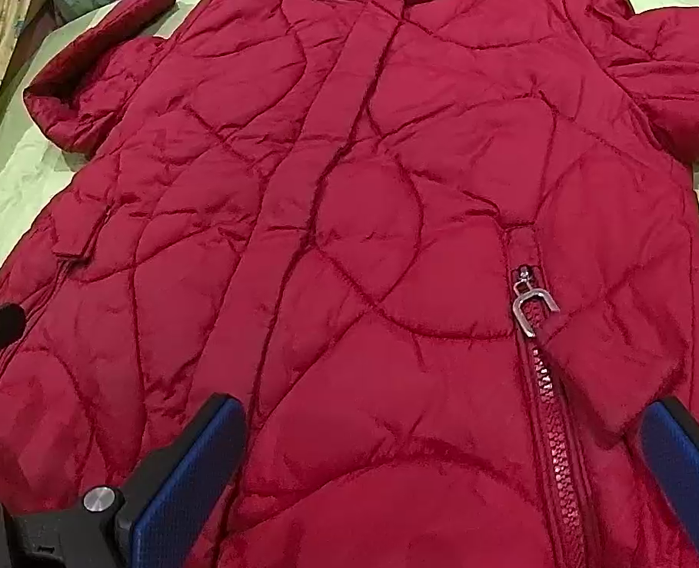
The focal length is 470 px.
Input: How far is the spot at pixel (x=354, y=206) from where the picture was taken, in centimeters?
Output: 26.8
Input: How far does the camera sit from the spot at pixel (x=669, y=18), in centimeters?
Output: 23.8
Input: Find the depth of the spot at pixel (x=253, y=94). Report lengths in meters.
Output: 0.341
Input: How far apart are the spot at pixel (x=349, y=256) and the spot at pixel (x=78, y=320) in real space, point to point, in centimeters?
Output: 19.2
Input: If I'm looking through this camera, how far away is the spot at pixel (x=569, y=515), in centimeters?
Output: 13.9
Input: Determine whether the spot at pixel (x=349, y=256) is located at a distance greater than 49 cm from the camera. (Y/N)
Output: N
